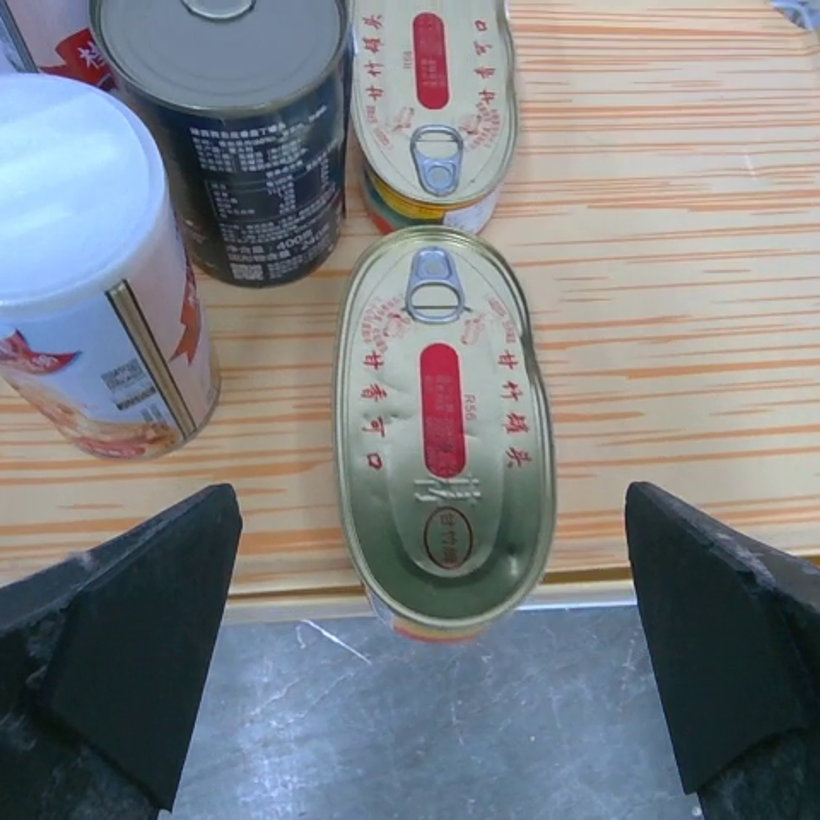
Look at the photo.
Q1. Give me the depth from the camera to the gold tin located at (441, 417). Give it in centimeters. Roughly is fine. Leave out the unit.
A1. 22

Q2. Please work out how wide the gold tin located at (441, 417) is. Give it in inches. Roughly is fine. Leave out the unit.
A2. 3

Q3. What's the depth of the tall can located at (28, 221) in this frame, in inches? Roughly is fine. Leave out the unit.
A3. 6

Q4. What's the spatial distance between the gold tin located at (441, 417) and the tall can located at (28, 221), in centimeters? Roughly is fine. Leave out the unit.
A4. 13

